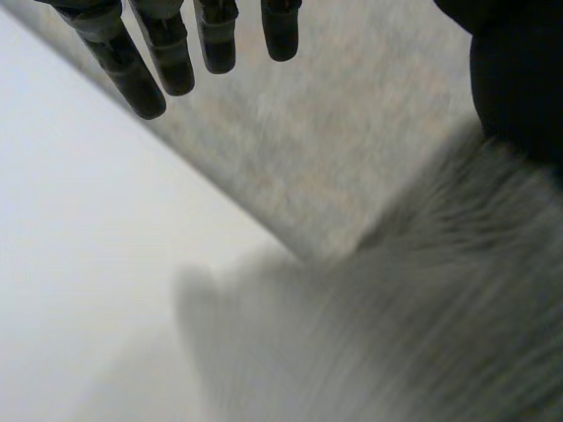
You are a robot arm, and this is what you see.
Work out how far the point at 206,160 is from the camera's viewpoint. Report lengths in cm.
The depth is 54.7 cm.

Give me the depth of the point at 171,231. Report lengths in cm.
I'd estimate 54.7 cm.

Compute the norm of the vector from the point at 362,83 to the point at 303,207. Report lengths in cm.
approx 18.4 cm

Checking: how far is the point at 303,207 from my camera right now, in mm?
Roughly 547 mm from the viewpoint.

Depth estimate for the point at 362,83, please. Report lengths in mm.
491 mm, roughly.

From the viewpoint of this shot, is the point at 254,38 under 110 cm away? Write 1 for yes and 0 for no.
1

